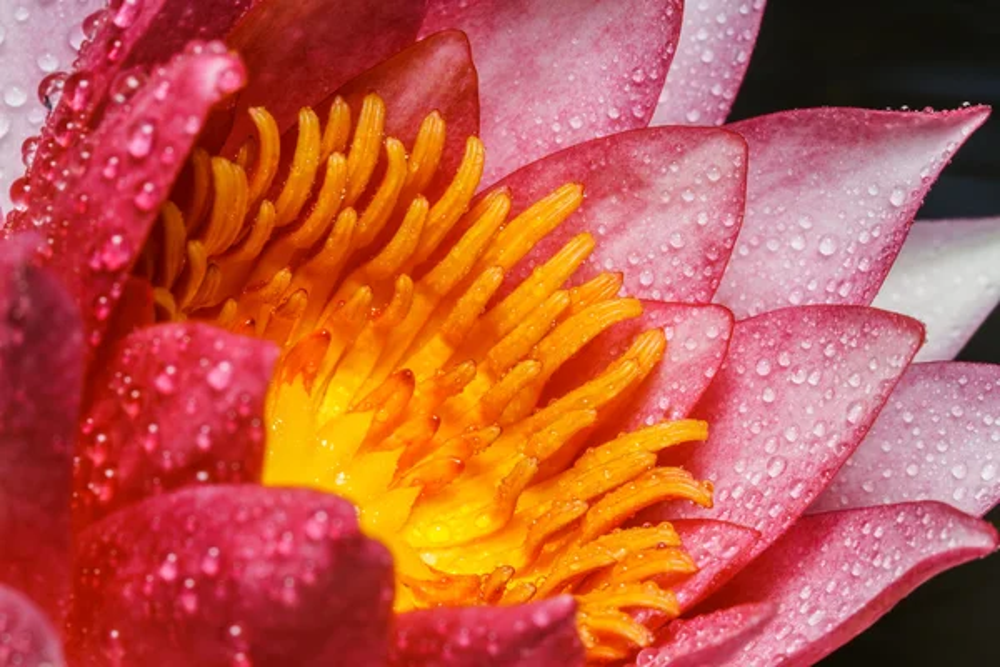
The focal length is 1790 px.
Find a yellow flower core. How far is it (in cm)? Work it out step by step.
Position in the image: (434, 366)
Opposite edges: (204, 150), (669, 616)
Size in pixels = sqrt((669 - 204)^2 + (616 - 150)^2) = 658 px
Physical size: about 4.5 cm
Distance = focal length * physical size / size in pixels = 1790 * 4.5 / 658 = 12.2 cm
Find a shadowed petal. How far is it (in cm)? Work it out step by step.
Position in the image: (125, 177)
Opposite edges: (65, 280), (212, 44)
Size in pixels = sqrt((212 - 65)^2 + (280 - 44)^2) = 278 px
Physical size: about 1.5 cm
Distance = focal length * physical size / size in pixels = 1790 * 1.5 / 278 = 9.7 cm
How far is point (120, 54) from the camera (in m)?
0.10
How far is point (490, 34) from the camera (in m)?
0.12
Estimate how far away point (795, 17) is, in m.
0.16
